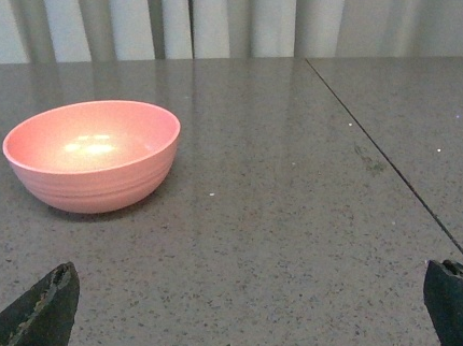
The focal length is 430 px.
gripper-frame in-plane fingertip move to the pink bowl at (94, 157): left 11.0 cm, down 11.3 cm
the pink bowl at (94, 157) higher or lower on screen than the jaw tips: higher
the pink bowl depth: 39.5 cm
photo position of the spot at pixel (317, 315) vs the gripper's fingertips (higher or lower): lower
